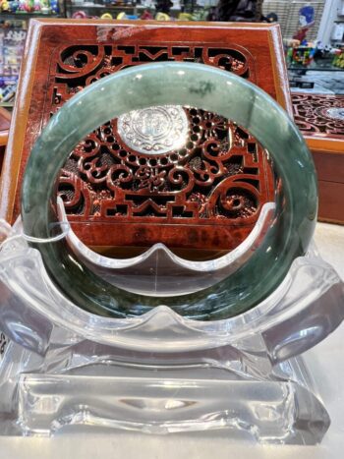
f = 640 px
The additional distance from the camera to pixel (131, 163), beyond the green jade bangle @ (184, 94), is 6cm.
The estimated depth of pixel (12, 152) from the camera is 21cm.
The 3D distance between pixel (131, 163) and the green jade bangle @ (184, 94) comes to 6cm.
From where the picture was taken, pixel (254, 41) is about 23cm away.
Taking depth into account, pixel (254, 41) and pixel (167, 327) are 12cm apart.
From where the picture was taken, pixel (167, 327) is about 16cm away.
